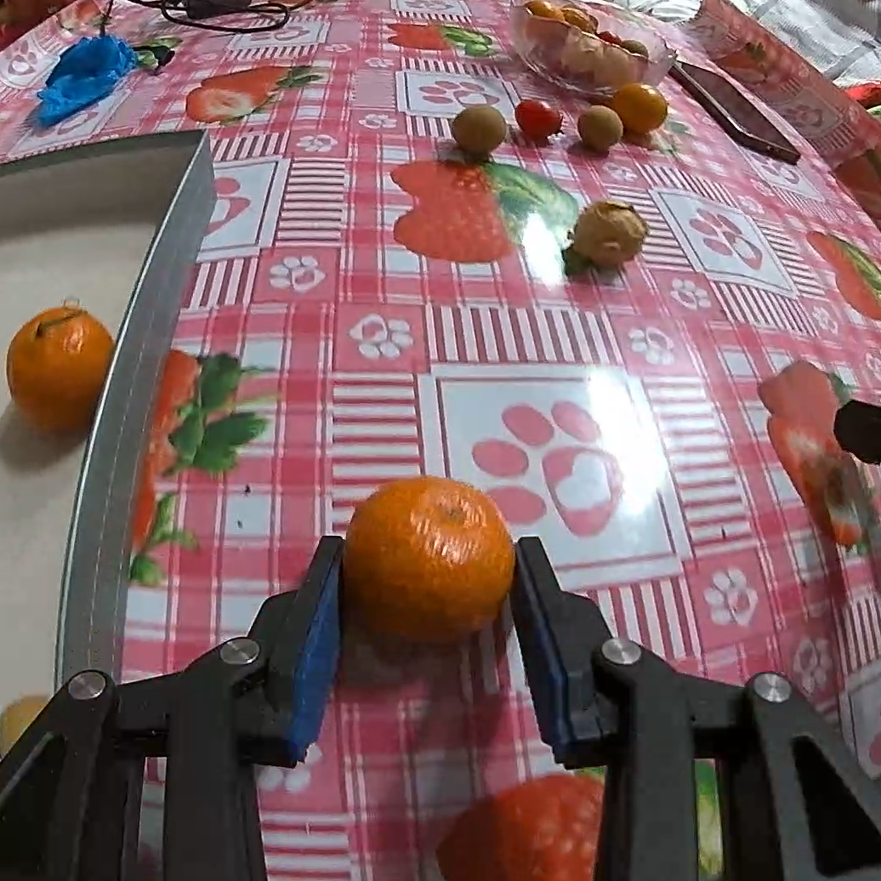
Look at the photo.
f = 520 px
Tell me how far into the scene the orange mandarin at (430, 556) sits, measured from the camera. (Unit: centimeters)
9.8cm

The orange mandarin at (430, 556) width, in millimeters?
35mm

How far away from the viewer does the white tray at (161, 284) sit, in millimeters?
142mm

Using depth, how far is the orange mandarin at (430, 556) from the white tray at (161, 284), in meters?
0.116m

